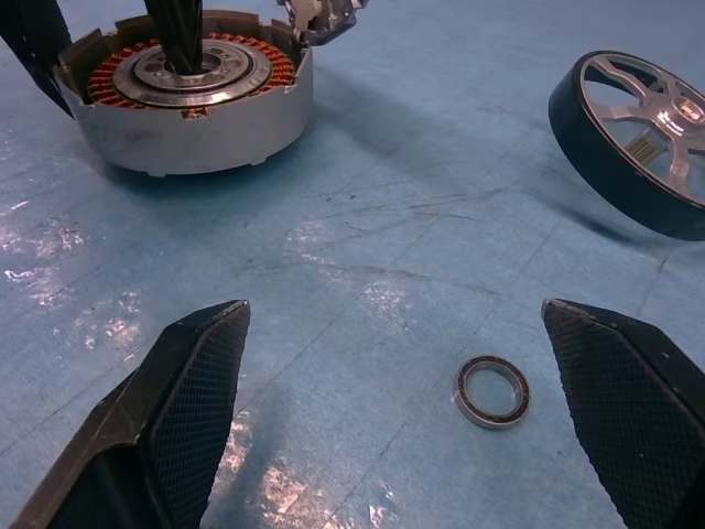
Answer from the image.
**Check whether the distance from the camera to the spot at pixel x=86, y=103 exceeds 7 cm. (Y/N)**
Y.

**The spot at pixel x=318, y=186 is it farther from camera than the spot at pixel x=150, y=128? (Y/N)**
Y.

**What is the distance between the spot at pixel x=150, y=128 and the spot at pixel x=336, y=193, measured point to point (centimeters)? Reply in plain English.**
Going straight from the spot at pixel x=150, y=128 to the spot at pixel x=336, y=193 covers 7.2 cm.

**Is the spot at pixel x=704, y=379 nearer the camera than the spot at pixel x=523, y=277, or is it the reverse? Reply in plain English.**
The nearer to the camera, of the spot at pixel x=704, y=379 and the spot at pixel x=523, y=277, is the spot at pixel x=704, y=379.

